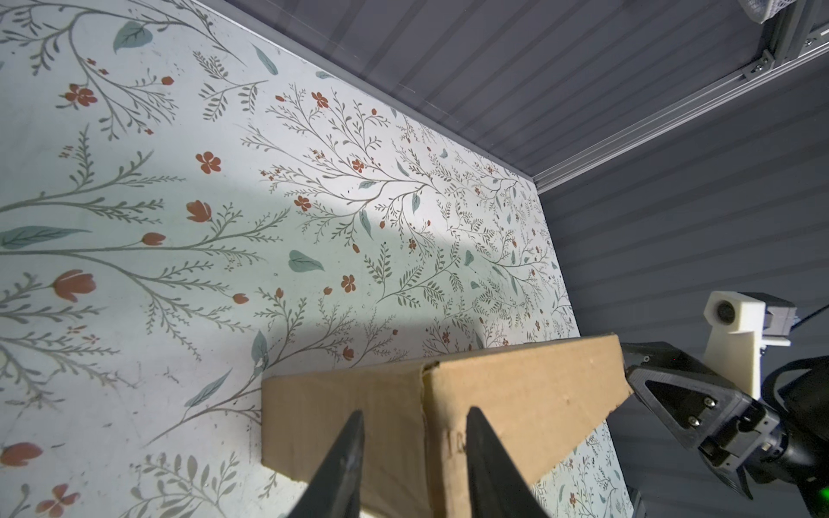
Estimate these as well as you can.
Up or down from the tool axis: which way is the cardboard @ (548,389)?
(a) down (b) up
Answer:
a
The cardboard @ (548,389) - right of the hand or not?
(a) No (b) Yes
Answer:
b
